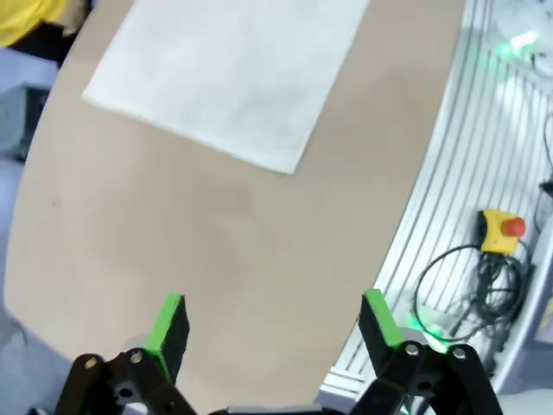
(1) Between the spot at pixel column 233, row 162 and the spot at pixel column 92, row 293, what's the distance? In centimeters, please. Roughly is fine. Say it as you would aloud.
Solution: thirty centimetres
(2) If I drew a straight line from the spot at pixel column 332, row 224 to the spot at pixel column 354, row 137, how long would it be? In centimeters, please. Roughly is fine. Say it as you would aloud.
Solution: twelve centimetres
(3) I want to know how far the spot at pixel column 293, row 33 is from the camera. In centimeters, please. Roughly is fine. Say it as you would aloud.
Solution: forty centimetres
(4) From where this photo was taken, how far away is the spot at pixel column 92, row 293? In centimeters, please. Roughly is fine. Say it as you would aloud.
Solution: forty-two centimetres
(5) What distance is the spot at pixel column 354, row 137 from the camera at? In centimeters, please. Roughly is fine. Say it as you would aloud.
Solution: forty centimetres
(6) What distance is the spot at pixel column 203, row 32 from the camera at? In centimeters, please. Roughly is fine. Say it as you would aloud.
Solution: forty centimetres
